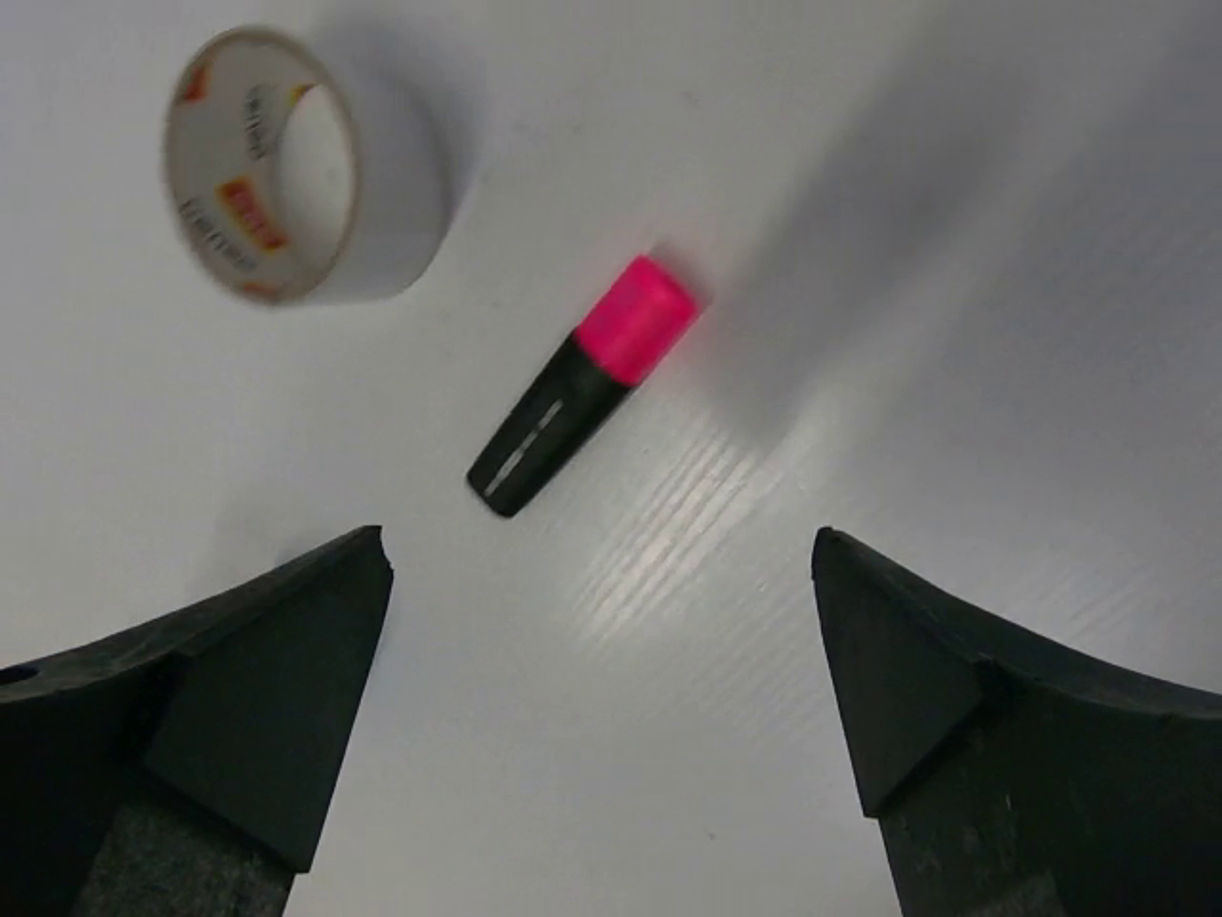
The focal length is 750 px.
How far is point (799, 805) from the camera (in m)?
0.26
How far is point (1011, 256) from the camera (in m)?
0.20
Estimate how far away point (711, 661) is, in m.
0.26
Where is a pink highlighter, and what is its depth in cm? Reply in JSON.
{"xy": [634, 325], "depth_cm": 22.9}
